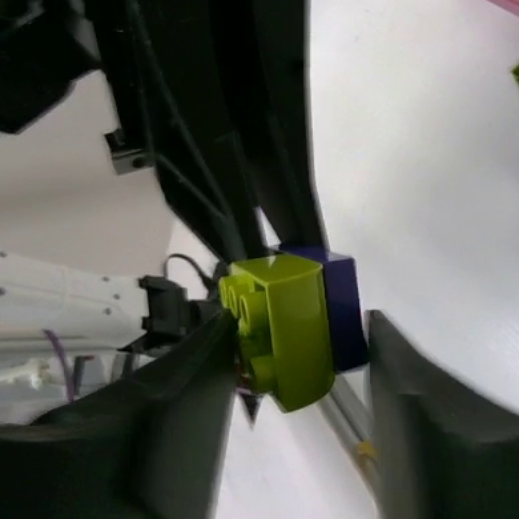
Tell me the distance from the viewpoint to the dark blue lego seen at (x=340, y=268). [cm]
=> approximately 13.4 cm
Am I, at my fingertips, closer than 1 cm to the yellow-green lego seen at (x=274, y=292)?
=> nope
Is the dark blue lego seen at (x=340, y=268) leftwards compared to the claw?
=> nope
